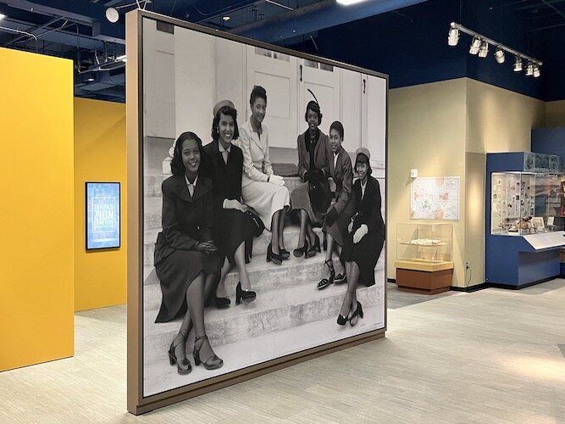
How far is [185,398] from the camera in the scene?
4.55 meters

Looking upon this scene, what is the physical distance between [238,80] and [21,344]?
10.6 ft

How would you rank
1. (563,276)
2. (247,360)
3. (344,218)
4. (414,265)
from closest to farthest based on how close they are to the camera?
(247,360)
(344,218)
(414,265)
(563,276)

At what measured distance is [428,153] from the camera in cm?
1042

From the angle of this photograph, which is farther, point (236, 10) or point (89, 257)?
point (236, 10)

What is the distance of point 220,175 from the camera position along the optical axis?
4775mm

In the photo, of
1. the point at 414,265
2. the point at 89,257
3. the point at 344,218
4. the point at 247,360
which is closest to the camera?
the point at 247,360

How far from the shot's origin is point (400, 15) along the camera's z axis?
10.6 meters

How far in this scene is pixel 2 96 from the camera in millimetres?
5330

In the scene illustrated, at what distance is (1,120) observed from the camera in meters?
5.32

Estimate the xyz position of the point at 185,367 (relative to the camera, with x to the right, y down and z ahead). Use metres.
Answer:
(-0.76, 1.23, 4.53)

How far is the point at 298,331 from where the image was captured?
5527 millimetres

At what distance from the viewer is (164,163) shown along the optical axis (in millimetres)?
4365

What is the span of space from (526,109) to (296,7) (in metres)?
5.33

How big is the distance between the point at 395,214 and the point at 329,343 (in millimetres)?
5486

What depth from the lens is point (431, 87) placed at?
10.3 m

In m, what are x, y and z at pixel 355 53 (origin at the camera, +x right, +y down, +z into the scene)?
(1.45, -3.13, 11.37)

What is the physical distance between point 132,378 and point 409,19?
861 cm

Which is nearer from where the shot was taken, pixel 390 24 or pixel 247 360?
pixel 247 360

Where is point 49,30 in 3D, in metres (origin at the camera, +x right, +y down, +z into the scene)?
(-4.83, -3.75, 11.90)

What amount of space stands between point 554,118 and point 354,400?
1027cm

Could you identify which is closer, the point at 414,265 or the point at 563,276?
the point at 414,265

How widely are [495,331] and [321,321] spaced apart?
2.54 m
